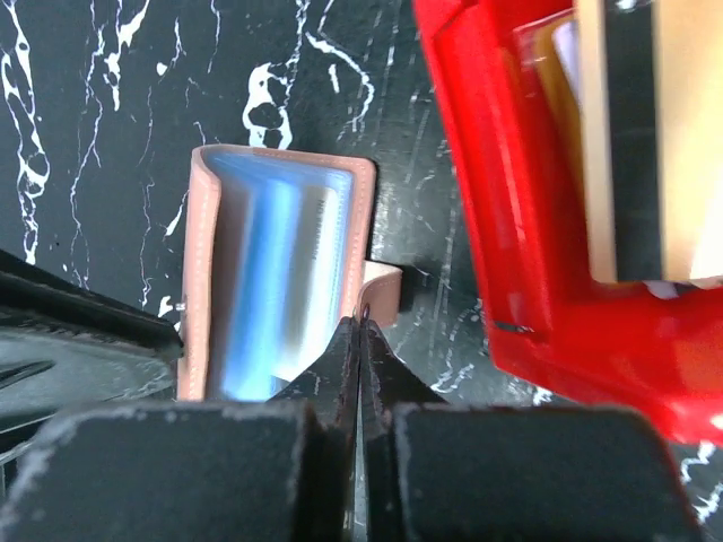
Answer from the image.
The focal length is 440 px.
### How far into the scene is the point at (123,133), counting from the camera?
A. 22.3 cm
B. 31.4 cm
A.

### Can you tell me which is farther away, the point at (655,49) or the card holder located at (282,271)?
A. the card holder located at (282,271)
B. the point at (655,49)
A.

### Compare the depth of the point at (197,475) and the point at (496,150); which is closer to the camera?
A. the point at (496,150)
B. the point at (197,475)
B.

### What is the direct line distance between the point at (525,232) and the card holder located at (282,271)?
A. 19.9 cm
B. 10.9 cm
B.

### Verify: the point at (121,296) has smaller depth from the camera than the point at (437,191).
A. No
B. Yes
A.

